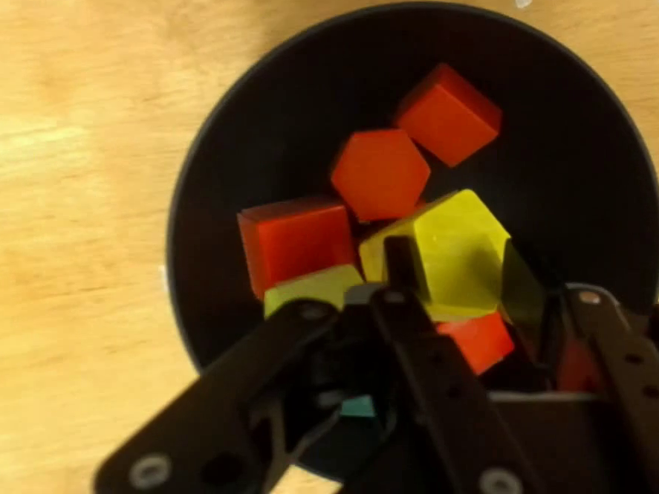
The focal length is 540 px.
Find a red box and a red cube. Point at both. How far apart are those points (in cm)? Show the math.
Red box: pixel (307, 244), depth ≈ 19.7 cm
Red cube: pixel (449, 122), depth ≈ 20.9 cm
Offset in the image plane ≈ 7.1 cm
Depth offset = 20.9 - 19.7 = 1.2 cm
Total distance = √(offset in the image plane² + depth offset²) = √(7.1² + 1.2²) = 7.2 cm
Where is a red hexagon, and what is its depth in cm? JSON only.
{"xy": [381, 174], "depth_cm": 21.1}
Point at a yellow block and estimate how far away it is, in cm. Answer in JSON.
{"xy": [465, 244], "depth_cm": 17.1}
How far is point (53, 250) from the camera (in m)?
0.24
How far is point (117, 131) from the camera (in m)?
0.23
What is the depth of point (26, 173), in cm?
23.5
